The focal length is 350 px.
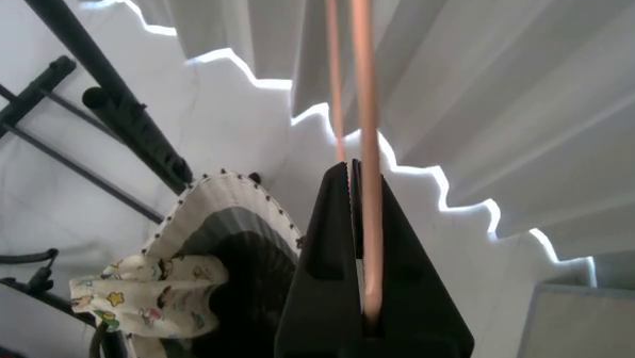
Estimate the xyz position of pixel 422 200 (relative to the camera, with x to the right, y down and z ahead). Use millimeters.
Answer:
(362, 75, 1180)

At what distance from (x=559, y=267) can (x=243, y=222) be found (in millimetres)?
1077

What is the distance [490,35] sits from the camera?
0.633m

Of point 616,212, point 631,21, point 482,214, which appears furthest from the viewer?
point 482,214

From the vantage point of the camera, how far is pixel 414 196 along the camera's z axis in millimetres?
1182

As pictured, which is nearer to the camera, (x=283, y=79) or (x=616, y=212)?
(x=616, y=212)

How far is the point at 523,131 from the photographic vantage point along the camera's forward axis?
0.773 m

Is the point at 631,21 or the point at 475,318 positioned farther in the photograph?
the point at 475,318

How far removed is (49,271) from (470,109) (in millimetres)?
1162

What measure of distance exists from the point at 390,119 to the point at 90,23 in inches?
42.37

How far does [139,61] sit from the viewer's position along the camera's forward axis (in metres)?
1.175

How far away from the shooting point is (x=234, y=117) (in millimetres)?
1164

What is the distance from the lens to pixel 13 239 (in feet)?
3.162

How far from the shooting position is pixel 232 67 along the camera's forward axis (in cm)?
121.7

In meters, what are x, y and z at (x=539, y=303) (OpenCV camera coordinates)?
(0.722, 0.403, 1.091)

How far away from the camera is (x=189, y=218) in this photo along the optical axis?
2.236 feet

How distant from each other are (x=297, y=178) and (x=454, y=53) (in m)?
0.602

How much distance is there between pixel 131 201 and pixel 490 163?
3.438 feet

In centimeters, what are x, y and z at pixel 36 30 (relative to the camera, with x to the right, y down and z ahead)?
(-93.7, -49.7, 115.1)

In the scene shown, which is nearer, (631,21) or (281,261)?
(631,21)

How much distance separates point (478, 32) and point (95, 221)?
109.9 centimetres

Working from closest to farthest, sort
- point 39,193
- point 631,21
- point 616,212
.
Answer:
1. point 631,21
2. point 616,212
3. point 39,193

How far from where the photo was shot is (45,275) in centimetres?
90.1
